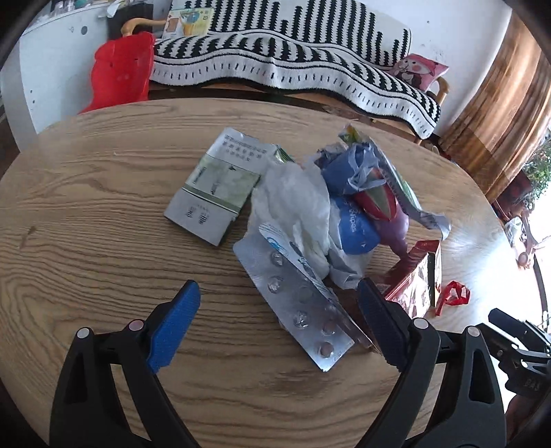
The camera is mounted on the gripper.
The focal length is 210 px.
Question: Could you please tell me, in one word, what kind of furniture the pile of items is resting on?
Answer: Table

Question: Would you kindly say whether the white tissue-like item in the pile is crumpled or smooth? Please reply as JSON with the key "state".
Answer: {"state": "crumpled"}

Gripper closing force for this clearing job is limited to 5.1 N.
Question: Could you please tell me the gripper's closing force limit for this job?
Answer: 5.1 N

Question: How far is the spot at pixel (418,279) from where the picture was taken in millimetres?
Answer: Looks like 125 millimeters.

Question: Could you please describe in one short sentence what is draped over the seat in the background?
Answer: A black-and-white patterned cloth is draped over the seat.

